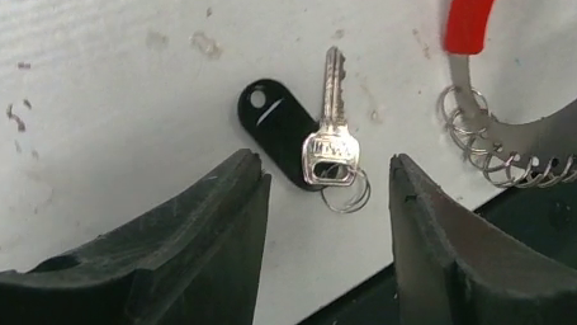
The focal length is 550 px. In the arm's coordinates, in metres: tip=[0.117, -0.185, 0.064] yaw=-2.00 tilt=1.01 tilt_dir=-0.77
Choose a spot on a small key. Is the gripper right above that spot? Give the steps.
Small key: at (329, 149)
Going straight down, the gripper lands at: (257, 150)
Error right in the image ≈ 0.028 m
Error up in the image ≈ -0.001 m
Image right, in the arm's axes = (cos(yaw), sin(yaw)) = (cos(-2.00), sin(-2.00)) = (-0.416, -0.909)
Image up, in the arm's axes = (-sin(yaw), cos(yaw)) = (0.909, -0.416)
Move = error right × image right + error up × image up = 0.028 × (-0.416, -0.909) + (-0.001) × (0.909, -0.416) = (-0.013, -0.025) m
Goal = tip + move = (0.117, -0.185) + (-0.013, -0.025) = (0.104, -0.210) m
Distance to move = √((-0.013)² + (-0.025)²) = 0.028 m
Lined up (within 0.02 m)? 0.028 ≥ 0.02, so no
